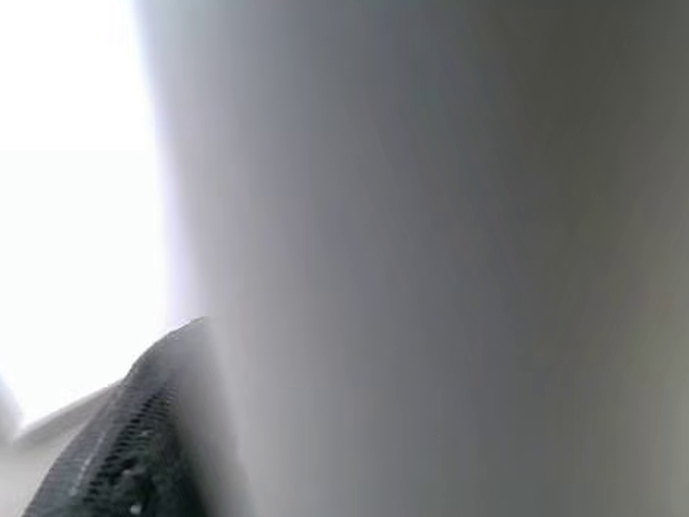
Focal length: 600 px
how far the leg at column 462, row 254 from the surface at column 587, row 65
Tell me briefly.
Straight-line distance, the leg at column 462, row 254 to the surface at column 587, row 65: 1.9 centimeters.
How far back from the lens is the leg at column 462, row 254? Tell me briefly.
The estimated depth of the leg at column 462, row 254 from the camera is 5.2 centimeters.
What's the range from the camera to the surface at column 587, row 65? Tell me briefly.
The surface at column 587, row 65 sits 5.0 centimeters from the camera.
